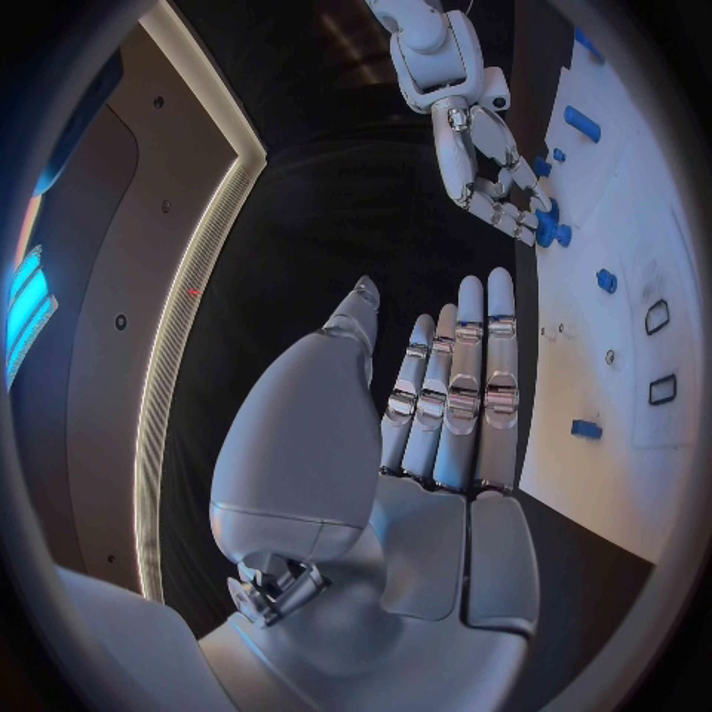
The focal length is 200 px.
which one closer to camera, the spot at pixel (x=282, y=153) or the spot at pixel (x=416, y=183)? -> The spot at pixel (x=416, y=183)
What is the depth value of the spot at pixel (x=333, y=175) (m)? -> Approx. 0.882m
Say the depth of the spot at pixel (x=298, y=248). Use m. -> Approx. 0.823m
The spot at pixel (x=272, y=203) or the spot at pixel (x=424, y=244): which one is nearer the camera? -> The spot at pixel (x=424, y=244)
Judge whether the spot at pixel (x=442, y=254) lies more than 0.92m away from the camera. Return a boolean. -> False
What's the straight distance from the spot at pixel (x=416, y=183) over to the spot at pixel (x=282, y=153) (m)? -> Approx. 1.129m
